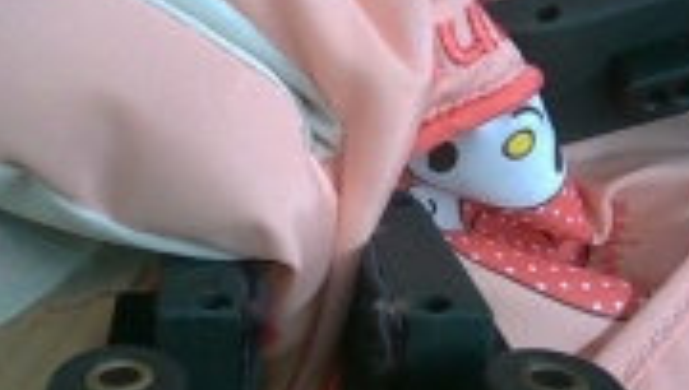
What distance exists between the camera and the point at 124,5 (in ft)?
0.242

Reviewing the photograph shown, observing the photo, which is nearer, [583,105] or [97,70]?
[97,70]

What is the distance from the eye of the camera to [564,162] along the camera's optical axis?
4.03 inches

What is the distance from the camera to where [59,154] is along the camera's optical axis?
0.074 metres

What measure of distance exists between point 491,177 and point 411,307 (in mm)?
28

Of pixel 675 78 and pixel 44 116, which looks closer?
pixel 44 116

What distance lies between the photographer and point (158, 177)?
0.250ft

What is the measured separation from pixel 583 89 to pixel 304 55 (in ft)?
0.122

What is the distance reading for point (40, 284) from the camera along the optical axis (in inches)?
3.30

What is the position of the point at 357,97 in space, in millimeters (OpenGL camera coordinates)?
(1, 10, -83)

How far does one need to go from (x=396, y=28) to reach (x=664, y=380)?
47 mm

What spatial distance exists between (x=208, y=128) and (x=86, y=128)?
0.44 inches

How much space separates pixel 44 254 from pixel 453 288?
41mm

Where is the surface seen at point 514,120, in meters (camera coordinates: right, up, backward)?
(0.019, 0.008, -0.099)

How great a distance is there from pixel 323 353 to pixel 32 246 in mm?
36

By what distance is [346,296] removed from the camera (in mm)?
92

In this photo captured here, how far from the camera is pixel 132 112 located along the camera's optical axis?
74mm

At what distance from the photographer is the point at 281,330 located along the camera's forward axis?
0.092 m

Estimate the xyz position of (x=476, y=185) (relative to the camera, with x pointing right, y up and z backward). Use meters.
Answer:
(0.015, 0.001, -0.100)

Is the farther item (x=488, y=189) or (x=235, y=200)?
(x=488, y=189)

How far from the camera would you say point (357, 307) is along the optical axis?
3.47 inches
